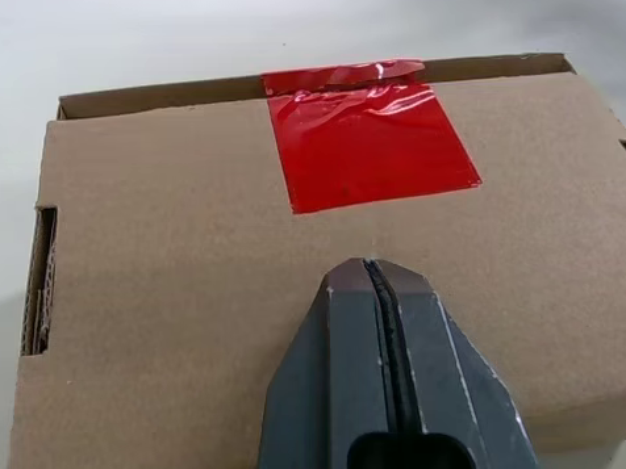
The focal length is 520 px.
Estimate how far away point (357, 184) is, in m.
0.118
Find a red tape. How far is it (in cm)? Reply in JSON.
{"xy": [378, 141], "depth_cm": 12.6}
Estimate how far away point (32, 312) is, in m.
0.097
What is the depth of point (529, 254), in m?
0.107
